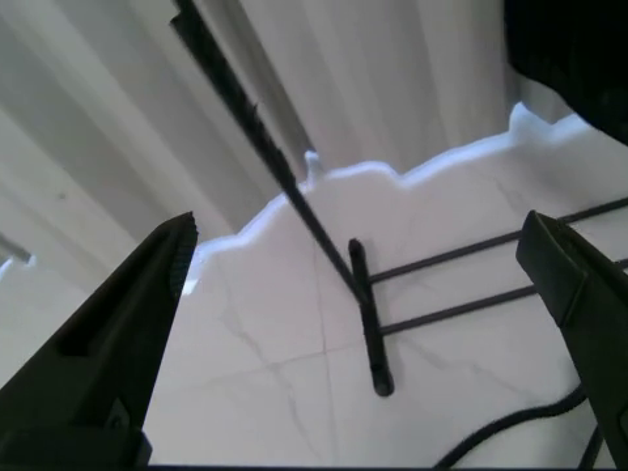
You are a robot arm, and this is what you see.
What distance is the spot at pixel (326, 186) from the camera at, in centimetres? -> Around 123.0 centimetres.
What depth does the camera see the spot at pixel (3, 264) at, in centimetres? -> 153.7 centimetres, roughly.
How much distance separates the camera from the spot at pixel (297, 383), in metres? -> About 0.923 metres.
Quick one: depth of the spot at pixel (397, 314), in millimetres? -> Around 942 millimetres.
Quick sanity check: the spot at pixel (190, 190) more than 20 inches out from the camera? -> yes
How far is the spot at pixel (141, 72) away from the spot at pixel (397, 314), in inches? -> I'd say 30.6 inches.
